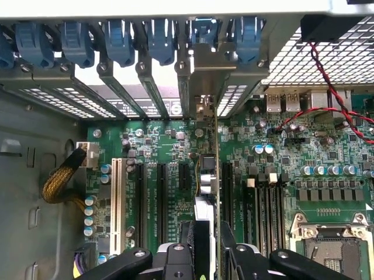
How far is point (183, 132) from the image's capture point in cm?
22.7

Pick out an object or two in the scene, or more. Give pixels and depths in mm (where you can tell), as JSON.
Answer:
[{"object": "gpu", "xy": [205, 175]}, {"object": "motherboard", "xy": [164, 145], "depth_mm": 226}]

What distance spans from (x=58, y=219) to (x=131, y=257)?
125mm

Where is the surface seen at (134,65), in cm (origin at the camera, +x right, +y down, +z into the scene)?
(-2.7, -4.1, 12.0)

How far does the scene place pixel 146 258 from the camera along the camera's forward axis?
0.098 meters

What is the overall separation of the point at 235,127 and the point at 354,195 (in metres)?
0.127

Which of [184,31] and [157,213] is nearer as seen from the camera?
[184,31]

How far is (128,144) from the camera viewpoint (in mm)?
223

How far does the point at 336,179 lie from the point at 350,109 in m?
0.068

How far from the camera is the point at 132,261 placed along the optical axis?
0.312 ft

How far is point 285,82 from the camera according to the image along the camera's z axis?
0.614 feet

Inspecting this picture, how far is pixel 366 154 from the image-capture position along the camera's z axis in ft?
0.722

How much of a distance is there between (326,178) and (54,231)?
24.6cm

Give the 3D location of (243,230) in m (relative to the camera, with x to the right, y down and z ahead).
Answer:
(0.054, 0.083, 0.216)

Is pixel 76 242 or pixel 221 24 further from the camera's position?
pixel 76 242

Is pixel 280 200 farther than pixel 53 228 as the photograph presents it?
Yes

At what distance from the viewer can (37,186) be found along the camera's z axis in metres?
0.165

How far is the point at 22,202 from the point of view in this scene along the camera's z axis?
0.150m
